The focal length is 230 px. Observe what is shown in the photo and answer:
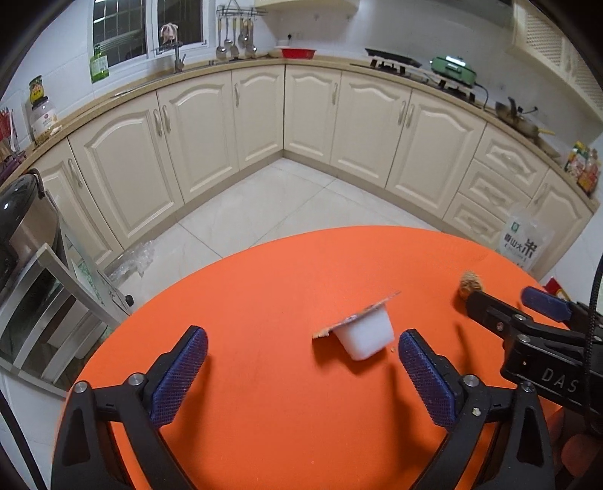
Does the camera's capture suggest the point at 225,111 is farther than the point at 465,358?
Yes

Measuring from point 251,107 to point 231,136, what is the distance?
0.22 m

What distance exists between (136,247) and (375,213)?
4.466ft

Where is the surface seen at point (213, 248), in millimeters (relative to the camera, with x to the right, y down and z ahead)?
(-446, -73, 1126)

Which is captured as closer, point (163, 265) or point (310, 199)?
point (163, 265)

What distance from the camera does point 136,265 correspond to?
1.03 metres

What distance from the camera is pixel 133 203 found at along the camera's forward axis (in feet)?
2.98

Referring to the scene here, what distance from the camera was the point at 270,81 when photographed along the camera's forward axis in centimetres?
114.5

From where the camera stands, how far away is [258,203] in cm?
134.5

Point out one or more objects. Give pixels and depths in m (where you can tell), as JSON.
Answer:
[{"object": "cream cabinet doors", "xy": [313, 109], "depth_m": 1.175}, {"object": "round orange table", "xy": [264, 415]}]

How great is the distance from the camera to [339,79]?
3.145 ft

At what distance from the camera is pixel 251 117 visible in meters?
1.23

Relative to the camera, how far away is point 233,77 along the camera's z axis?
0.94 metres

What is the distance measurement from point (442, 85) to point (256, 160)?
1222mm

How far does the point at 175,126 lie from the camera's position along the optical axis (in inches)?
34.49

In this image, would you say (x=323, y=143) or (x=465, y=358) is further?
(x=323, y=143)

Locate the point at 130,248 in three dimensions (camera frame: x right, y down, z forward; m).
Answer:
(-0.902, -0.079, 1.004)

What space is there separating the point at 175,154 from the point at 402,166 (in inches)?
45.81
